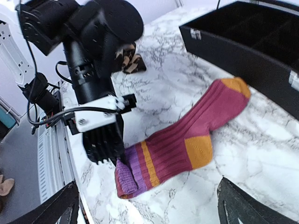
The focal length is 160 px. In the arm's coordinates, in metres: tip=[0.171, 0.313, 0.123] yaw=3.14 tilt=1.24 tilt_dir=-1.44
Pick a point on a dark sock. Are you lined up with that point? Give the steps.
Dark sock: at (128, 60)
Where the gripper would land if it went straight down: (181, 211)
Gap right in the picture ≈ -0.089 m
Gap up in the picture ≈ 0.394 m
Picture right, in the arm's axes = (cos(yaw), sin(yaw)) = (cos(3.14), sin(3.14)) = (-1.000, 0.002)
Picture up, in the arm's axes = (-sin(yaw), cos(yaw)) = (-0.002, -1.000)
Move = gap right × picture right + gap up × picture up = -0.089 × (-1.000, 0.002) + 0.394 × (-0.002, -1.000) = (0.088, -0.394) m
New position = tip + move = (0.171, 0.313) + (0.088, -0.394) = (0.259, -0.081) m
Length of the move = √(0.088² + (-0.394)²) = 0.404 m
Lined up (within 0.02 m)? 0.404 ≥ 0.02, so no
